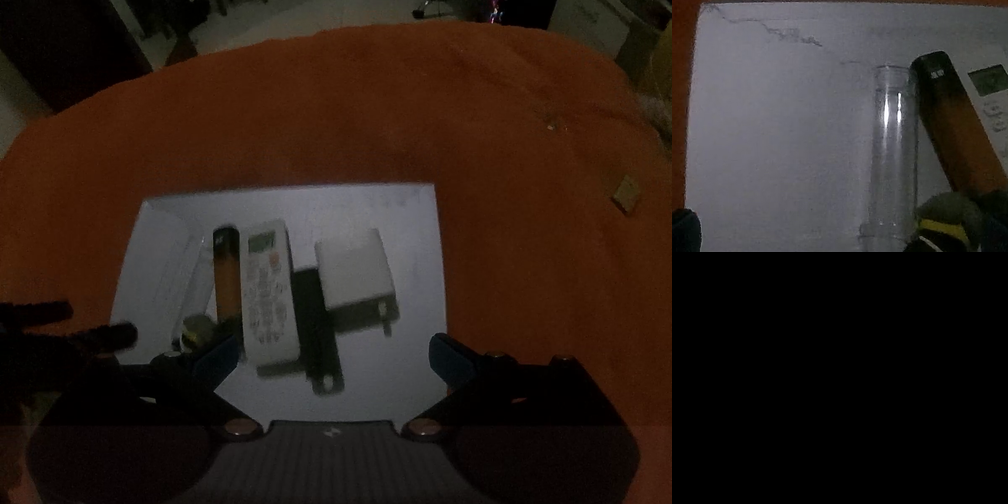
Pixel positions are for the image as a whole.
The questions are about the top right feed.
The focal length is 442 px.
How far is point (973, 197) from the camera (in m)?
0.233
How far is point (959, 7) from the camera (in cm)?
31.5
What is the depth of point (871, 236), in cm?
23.6
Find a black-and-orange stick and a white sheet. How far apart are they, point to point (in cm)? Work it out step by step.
Black-and-orange stick: at (955, 129), depth ≈ 24.8 cm
White sheet: at (781, 114), depth ≈ 26.3 cm
Offset in the image plane ≈ 10.2 cm
Depth offset = 26.3 - 24.8 = 1.5 cm
Total distance = √(offset in the image plane² + depth offset²) = √(10.2² + 1.5²) = 10.3 cm
